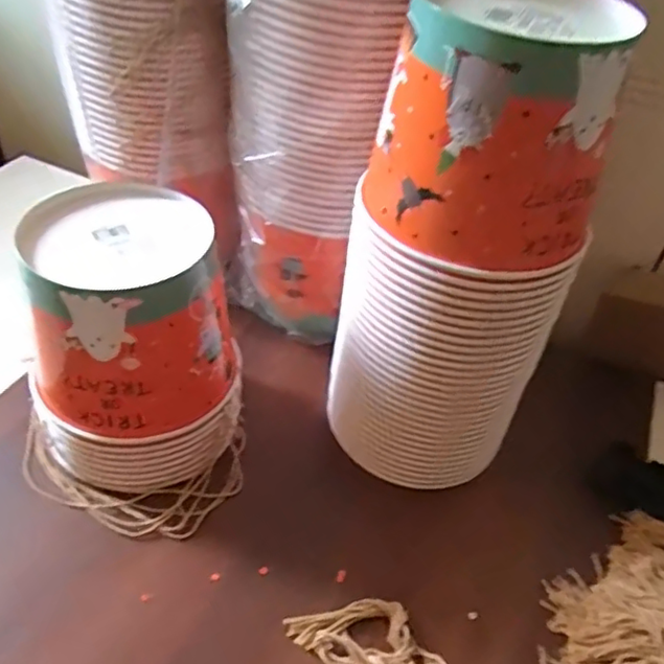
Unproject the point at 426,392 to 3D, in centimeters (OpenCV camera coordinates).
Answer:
(7.5, 4.8, 51.0)

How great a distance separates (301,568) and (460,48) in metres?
0.368

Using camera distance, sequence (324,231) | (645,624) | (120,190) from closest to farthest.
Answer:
(645,624), (120,190), (324,231)

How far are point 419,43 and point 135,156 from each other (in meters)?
0.347

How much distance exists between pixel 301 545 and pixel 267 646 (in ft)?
0.268

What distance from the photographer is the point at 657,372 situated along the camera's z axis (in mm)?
687

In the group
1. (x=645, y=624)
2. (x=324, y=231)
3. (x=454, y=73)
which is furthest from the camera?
(x=324, y=231)

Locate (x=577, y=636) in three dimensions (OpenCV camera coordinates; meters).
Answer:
(0.180, 0.222, 0.457)

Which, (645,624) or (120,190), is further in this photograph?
(120,190)

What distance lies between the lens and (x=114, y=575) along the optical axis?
470 mm

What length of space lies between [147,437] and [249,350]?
6.37 inches

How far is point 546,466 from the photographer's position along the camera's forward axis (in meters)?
0.595

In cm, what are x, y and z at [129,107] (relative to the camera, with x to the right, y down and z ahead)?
(-18.5, -20.5, 61.1)

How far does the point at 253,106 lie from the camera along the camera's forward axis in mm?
533

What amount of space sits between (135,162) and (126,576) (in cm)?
37.9

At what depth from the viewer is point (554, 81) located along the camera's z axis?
34.2cm

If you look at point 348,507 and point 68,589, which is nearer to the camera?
point 68,589

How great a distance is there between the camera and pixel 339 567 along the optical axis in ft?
1.604

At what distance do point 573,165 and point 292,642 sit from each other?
36.2 cm

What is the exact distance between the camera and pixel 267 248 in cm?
61.7

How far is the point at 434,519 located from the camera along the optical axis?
20.85 inches

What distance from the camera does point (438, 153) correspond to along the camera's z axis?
0.380 meters

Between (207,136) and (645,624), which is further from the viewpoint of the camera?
(207,136)
